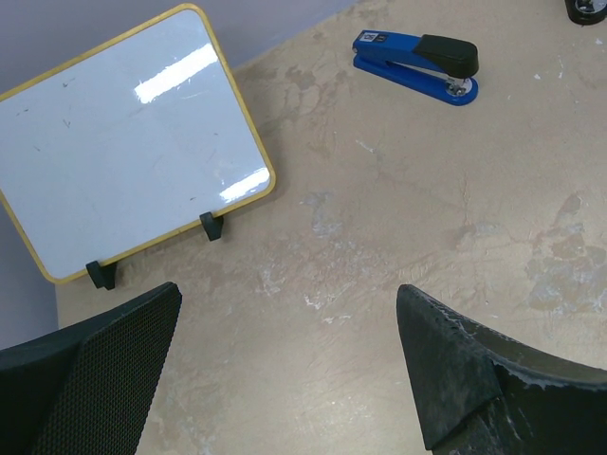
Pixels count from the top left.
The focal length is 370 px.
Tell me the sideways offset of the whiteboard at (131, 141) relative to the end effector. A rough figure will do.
Left: 18 centimetres
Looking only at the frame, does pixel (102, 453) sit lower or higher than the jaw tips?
Lower
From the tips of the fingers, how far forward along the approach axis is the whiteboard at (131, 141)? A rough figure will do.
26 centimetres
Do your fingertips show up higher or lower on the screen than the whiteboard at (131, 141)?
Lower
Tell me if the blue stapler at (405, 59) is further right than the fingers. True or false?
True
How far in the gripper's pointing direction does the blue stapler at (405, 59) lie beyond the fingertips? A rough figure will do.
33 centimetres
